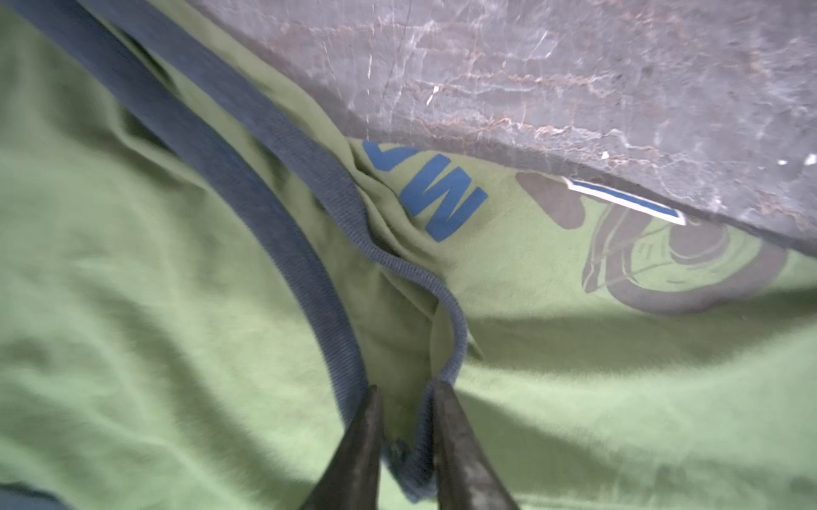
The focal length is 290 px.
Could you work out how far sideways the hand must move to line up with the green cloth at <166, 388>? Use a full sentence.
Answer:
The off-center distance of the green cloth at <166, 388> from the gripper centerline is 3.8 inches to the left.
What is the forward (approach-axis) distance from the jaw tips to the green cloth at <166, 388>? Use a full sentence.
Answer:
The approach depth from the fingertips to the green cloth at <166, 388> is about 0.7 inches.
